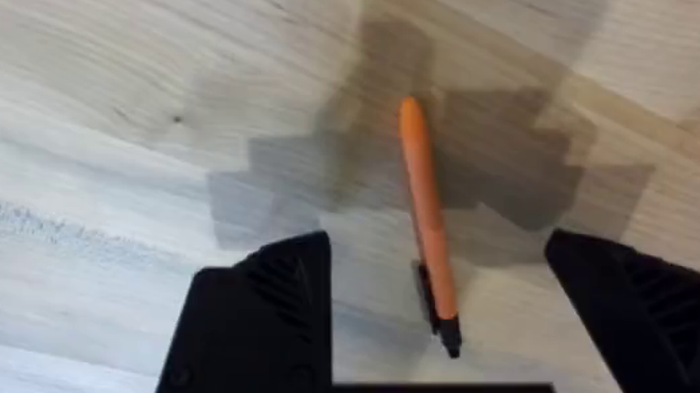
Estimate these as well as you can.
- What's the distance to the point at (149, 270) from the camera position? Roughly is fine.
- From the viewpoint of this photo, the point at (149, 270) is 22 centimeters away.
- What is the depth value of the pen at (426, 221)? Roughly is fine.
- The depth of the pen at (426, 221) is 20 centimeters.
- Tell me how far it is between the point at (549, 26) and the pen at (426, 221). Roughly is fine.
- The distance from the point at (549, 26) to the pen at (426, 221) is 8 centimeters.
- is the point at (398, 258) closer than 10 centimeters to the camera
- No
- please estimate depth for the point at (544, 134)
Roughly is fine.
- From the viewpoint of this photo, the point at (544, 134) is 19 centimeters away.
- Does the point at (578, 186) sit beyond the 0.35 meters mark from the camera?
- No
